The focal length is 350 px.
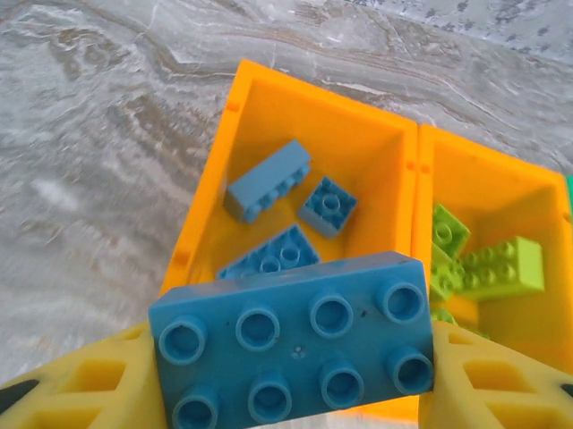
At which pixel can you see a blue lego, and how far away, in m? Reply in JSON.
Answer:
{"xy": [291, 349], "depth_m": 0.071}

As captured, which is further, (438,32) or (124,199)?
(438,32)

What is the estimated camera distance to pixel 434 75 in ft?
1.197

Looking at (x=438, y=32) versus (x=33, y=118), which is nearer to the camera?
(x=33, y=118)

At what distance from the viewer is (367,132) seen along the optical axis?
0.229 m

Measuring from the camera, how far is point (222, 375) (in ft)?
0.233

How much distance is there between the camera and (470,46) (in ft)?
1.303

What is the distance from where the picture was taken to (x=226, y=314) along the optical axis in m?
0.071

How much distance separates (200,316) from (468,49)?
444 millimetres

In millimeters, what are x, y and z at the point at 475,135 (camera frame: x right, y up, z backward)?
(187, 80, -352)

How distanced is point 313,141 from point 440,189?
11.0 cm

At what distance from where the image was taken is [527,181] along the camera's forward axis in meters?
0.246

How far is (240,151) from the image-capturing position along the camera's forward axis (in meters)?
0.266

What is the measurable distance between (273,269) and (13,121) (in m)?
0.202

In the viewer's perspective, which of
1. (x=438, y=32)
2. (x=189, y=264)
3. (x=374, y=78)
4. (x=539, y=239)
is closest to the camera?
(x=189, y=264)

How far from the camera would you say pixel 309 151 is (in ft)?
0.852

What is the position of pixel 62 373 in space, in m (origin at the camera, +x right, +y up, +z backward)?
(-0.042, -0.029, -0.064)

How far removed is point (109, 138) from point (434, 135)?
0.224m
